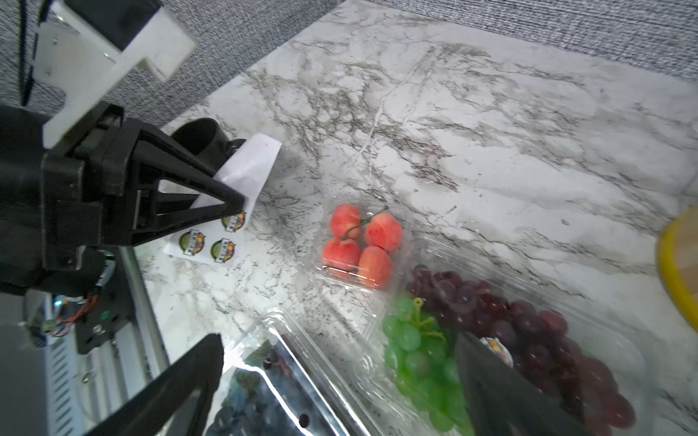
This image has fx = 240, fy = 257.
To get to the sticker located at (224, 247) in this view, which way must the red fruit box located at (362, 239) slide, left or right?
left
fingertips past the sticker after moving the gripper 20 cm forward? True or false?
true
